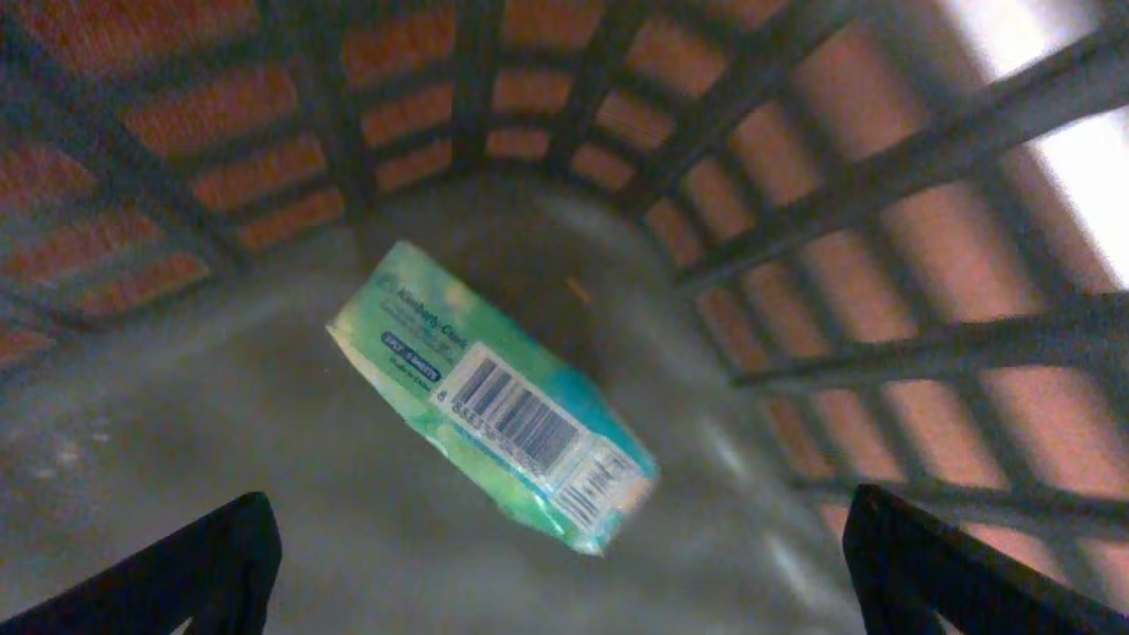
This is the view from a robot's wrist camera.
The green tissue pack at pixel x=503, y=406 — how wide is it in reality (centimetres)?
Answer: 3.2
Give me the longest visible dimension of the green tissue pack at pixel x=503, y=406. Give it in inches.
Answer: 3.0
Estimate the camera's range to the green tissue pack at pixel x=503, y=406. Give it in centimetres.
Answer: 12.4
